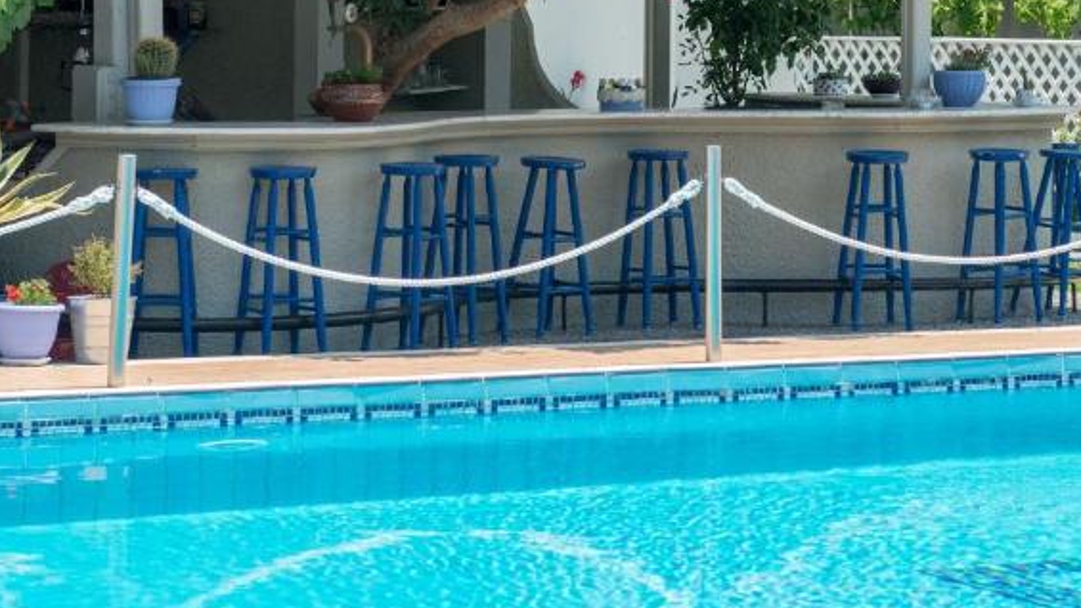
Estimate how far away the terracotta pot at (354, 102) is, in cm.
1251.6
